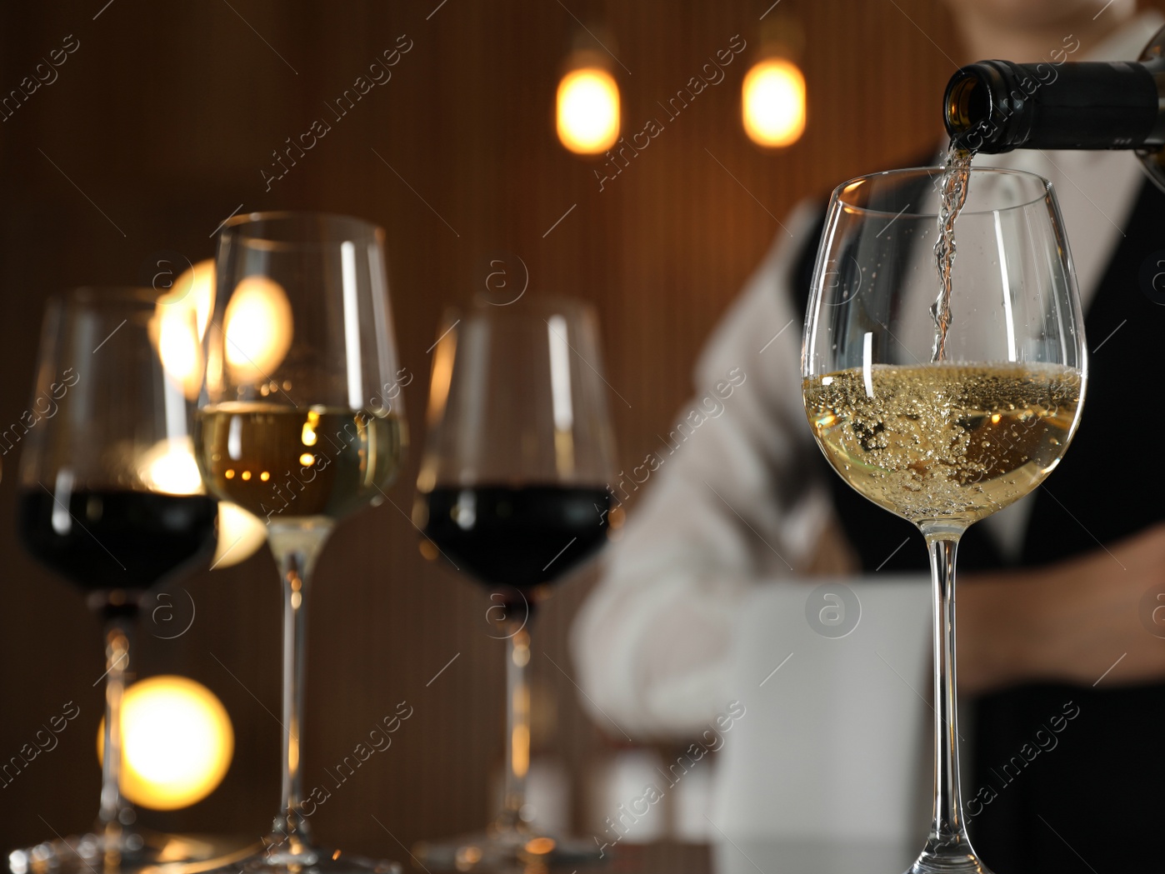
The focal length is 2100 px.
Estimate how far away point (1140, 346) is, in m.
1.070
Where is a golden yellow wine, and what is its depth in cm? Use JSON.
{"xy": [946, 432], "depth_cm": 62.3}
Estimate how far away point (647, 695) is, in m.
1.278
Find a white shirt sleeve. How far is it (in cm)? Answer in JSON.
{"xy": [707, 519], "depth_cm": 128.9}
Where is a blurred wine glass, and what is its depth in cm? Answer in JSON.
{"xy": [513, 511], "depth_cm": 82.0}
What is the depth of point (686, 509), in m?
1.293
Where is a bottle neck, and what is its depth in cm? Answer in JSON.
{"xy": [1053, 106], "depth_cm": 63.4}
